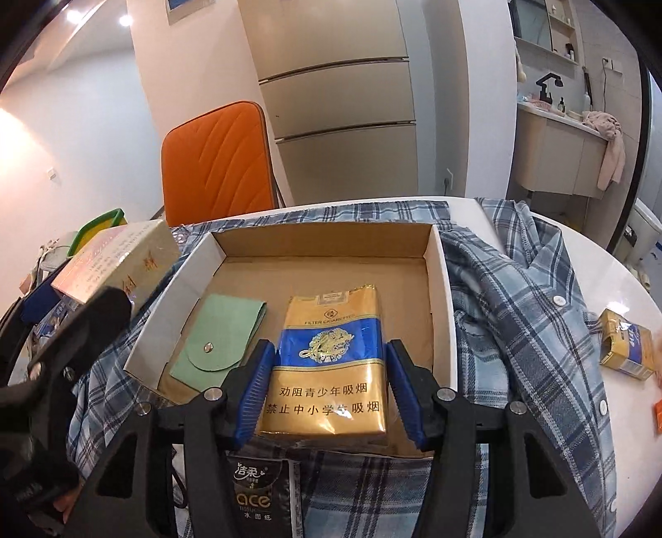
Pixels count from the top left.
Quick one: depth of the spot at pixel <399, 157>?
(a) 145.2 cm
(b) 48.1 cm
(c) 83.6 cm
(c) 83.6 cm
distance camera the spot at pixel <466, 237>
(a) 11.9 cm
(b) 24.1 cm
(b) 24.1 cm
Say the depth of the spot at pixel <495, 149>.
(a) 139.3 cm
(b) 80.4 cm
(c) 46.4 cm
(b) 80.4 cm
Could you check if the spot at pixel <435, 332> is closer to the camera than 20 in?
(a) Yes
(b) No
(a) Yes
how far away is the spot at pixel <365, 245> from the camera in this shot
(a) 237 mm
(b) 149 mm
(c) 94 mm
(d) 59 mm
(a) 237 mm
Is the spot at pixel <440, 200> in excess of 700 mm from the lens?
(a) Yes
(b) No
(b) No
